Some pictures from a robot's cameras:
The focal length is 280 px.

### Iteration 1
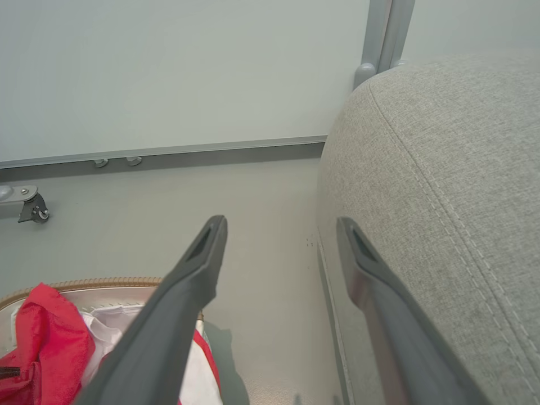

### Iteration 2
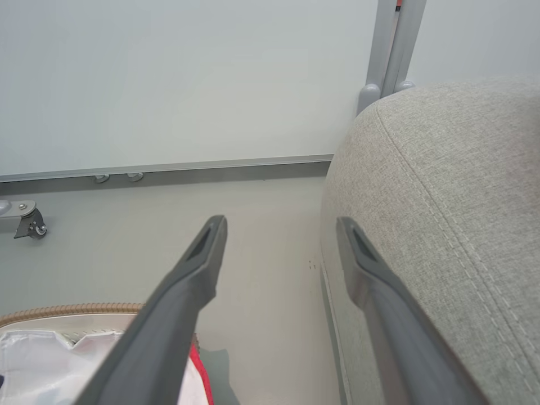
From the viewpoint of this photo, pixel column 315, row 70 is 50.8 cm away.
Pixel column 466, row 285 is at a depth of 14.2 cm.
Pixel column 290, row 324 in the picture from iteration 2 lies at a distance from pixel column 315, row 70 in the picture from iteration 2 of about 44.7 cm.
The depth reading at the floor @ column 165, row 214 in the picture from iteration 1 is 61.3 cm.
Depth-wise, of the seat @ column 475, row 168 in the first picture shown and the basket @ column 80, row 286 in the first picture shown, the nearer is the seat.
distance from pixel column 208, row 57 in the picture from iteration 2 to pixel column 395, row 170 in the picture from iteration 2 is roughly 41.4 cm
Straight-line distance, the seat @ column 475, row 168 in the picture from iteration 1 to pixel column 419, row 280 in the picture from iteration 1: 7.9 cm.
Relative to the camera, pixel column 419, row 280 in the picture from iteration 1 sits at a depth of 16.2 cm.
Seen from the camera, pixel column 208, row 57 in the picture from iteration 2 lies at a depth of 48.7 cm.
